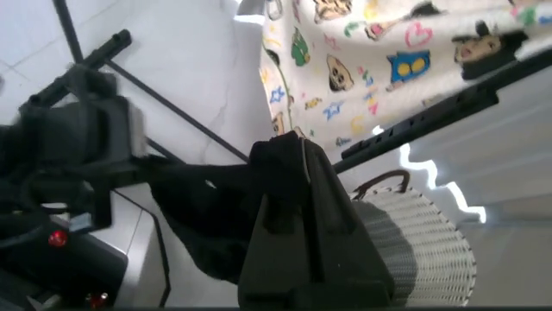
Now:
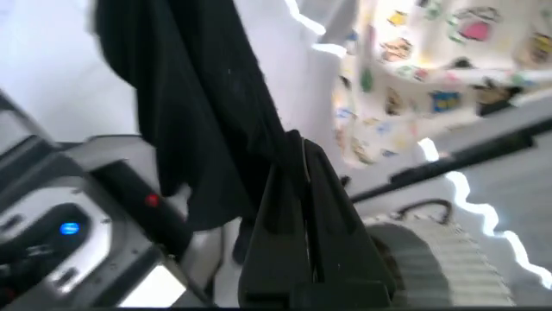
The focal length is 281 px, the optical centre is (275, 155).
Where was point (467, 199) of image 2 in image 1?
[410, 155]
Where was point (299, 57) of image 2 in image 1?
[219, 32]
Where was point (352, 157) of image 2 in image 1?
hidden
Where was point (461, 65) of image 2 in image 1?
[425, 11]
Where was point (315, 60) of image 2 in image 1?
[239, 34]
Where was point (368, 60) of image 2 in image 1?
[298, 21]
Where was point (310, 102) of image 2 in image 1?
[241, 82]
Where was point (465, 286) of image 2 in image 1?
[427, 247]
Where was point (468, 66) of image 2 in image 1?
[433, 12]
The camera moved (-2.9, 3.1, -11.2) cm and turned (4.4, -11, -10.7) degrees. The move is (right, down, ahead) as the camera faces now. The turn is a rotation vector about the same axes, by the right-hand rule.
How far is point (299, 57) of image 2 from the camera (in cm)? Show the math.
Same point in image 1: (219, 32)
Lens distortion: small
With the camera's turn undone = (219, 32) rotated by (-4.4, 11, 10.7) degrees = (295, 55)
Disparity in x = 295 - 299 = -4 px, too small to triangulate
Depth: about 127.9 cm
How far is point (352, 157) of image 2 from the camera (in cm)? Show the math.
Same point in image 1: hidden, so can't triangulate
Depth: about 49.7 cm
